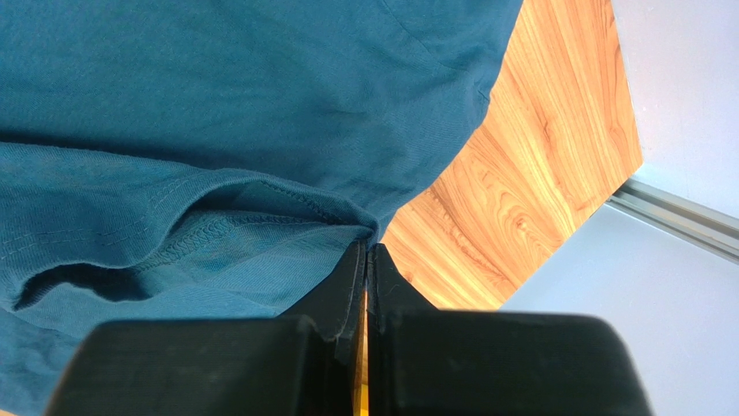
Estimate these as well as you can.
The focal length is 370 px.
Question: The point at 141,43 closer than 3.4 inches to the lens? (Y/N)
Answer: N

Question: If I'm looking through this camera, how far away is the point at 670,156 (inches)? Just the number.
Answer: 14.4

Question: In three-dimensional space, how far apart are the point at 337,61 and the point at 141,43 (inches)? Just the number.
Answer: 3.7

Question: In terms of distance from the camera, does the point at 224,55 exceed the point at 522,360? (Y/N)
Answer: Y

